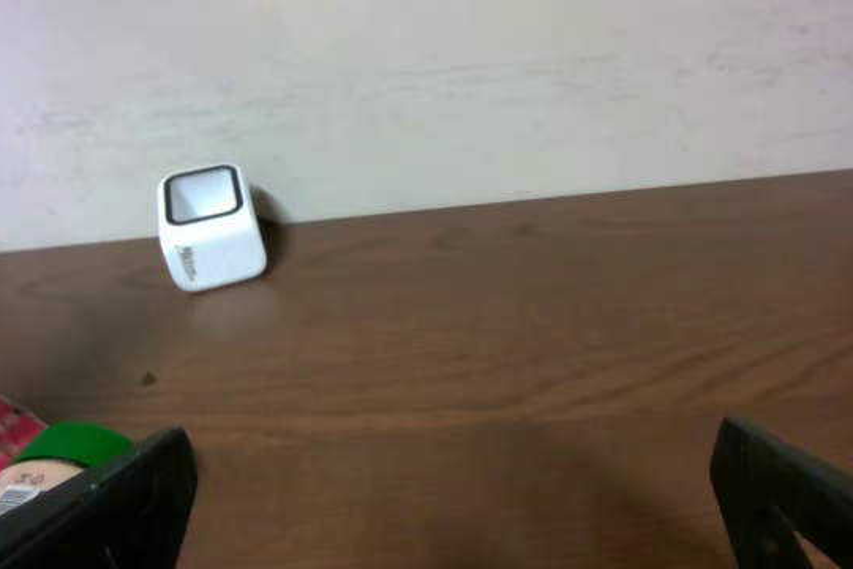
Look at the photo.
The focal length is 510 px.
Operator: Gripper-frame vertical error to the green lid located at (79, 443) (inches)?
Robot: 4.1 inches down.
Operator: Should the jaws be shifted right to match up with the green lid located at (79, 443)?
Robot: No.
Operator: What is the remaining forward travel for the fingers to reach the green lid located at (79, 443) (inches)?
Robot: Roughly 4.7 inches.
